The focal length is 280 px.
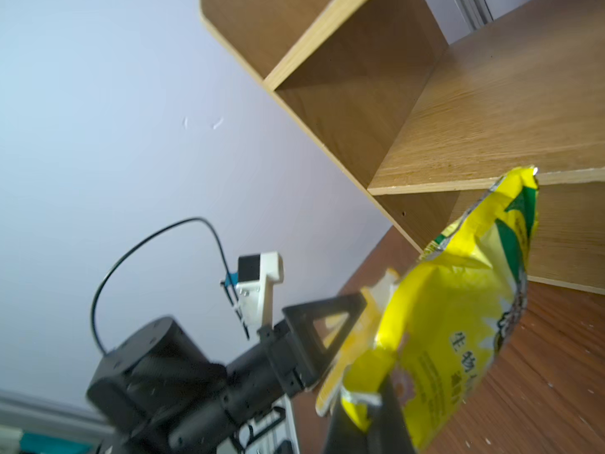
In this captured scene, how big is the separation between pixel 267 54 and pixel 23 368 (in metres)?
0.632

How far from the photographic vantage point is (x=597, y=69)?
16.7cm

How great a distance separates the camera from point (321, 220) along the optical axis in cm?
58.7

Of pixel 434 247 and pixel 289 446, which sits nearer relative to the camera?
pixel 434 247

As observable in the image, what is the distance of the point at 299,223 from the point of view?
58.0cm

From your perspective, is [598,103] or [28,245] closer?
[598,103]

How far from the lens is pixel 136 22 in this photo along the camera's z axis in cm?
41.9

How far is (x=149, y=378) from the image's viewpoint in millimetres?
248

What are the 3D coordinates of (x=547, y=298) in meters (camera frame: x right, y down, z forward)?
(0.255, 0.069, 0.259)

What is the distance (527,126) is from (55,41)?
556 mm

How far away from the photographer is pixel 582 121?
155 mm

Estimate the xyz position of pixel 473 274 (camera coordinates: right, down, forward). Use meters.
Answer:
(0.063, 0.016, 0.095)

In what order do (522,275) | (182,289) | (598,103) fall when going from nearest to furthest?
(522,275) → (598,103) → (182,289)

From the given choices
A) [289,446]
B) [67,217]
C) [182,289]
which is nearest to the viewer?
[289,446]

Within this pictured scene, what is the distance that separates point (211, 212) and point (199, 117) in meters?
0.151

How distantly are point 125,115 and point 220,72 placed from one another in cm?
15.1

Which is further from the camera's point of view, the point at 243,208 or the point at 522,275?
the point at 243,208

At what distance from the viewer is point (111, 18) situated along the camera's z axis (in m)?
0.413

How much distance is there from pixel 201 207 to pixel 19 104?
0.249m

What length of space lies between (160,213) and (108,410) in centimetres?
31.9

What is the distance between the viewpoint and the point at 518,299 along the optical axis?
10.2cm

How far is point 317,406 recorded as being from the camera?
7.8 cm

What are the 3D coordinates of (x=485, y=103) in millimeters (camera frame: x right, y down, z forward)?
(174, -109, 240)
